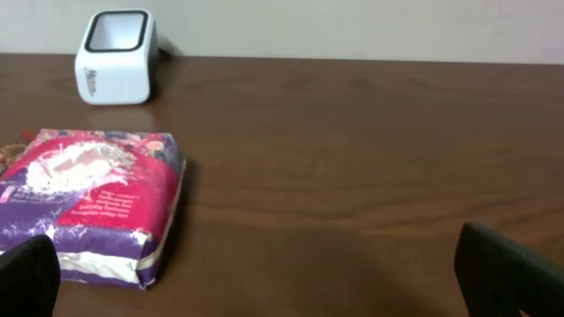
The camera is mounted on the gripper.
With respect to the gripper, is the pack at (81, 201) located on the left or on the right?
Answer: left
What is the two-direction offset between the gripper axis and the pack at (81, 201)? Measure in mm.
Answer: 113 millimetres left / 86 millimetres down
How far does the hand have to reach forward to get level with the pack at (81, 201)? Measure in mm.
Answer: 145 millimetres
